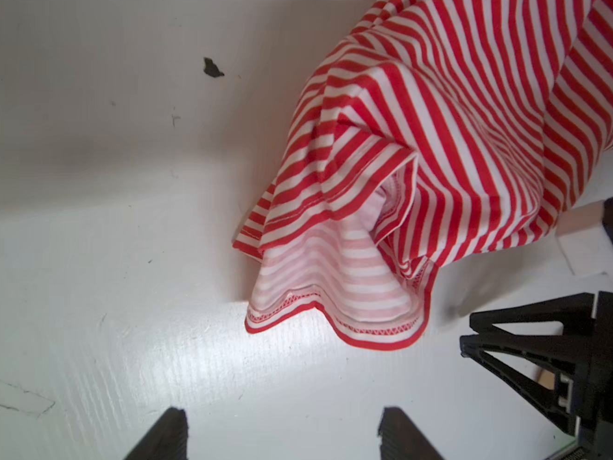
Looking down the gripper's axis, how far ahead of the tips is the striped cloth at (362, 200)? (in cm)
The striped cloth at (362, 200) is 7.6 cm ahead.
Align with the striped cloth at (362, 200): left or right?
That's right.
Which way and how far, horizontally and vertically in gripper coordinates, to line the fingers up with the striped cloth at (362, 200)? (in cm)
The gripper should go 3.7 cm right and 4.2 cm up.
